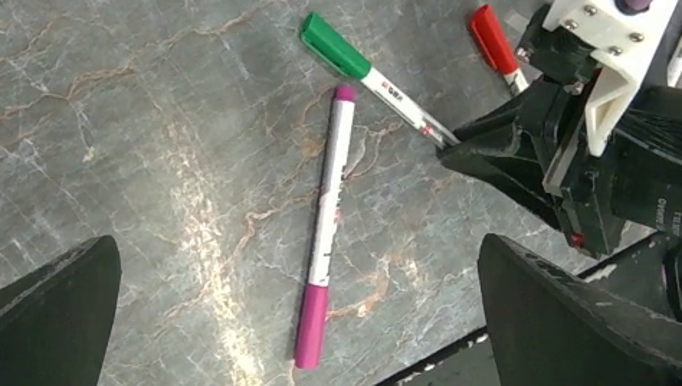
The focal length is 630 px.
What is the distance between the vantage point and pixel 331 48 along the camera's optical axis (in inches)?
11.91

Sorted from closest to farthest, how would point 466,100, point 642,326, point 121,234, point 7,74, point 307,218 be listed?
point 642,326 < point 7,74 < point 121,234 < point 307,218 < point 466,100

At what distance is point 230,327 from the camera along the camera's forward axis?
0.976 ft

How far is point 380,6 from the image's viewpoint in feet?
1.08

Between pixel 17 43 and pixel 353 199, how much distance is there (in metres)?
0.17

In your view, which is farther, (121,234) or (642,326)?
(121,234)

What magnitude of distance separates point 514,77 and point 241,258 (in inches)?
7.62

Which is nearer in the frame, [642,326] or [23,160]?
[642,326]

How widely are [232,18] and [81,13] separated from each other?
6.8cm

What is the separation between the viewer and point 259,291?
0.997 ft

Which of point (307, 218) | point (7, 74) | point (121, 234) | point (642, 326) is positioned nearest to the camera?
point (642, 326)

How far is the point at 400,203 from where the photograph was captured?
13.55 inches

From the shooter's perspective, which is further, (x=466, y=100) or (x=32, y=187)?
(x=466, y=100)

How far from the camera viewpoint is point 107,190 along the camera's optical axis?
0.862ft

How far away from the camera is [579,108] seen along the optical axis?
0.769 ft

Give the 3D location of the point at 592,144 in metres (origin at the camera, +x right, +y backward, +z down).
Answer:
(0.090, -0.228, -0.018)

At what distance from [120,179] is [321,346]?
5.08 inches

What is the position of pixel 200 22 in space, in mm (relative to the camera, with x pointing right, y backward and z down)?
(-64, -279, -78)

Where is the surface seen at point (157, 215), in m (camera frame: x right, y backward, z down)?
(-0.082, -0.275, 0.010)

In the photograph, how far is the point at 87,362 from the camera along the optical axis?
0.407 ft

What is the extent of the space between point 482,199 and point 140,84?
209 millimetres

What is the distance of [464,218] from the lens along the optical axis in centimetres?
36.9

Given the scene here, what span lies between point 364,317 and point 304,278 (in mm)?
44
